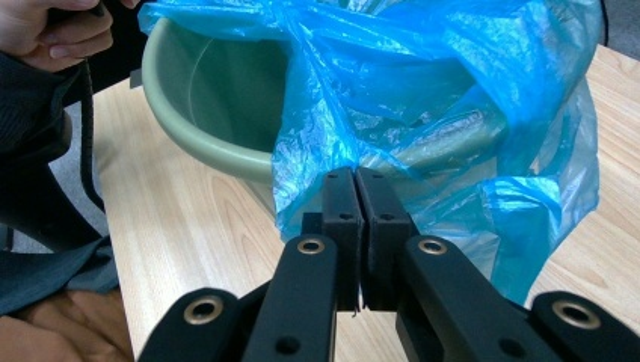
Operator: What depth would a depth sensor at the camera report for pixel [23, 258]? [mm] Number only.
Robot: 390
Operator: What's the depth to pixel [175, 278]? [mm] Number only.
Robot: 310
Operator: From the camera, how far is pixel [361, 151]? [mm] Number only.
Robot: 112
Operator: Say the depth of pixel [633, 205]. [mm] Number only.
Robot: 280
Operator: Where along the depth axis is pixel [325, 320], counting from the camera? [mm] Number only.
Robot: 52
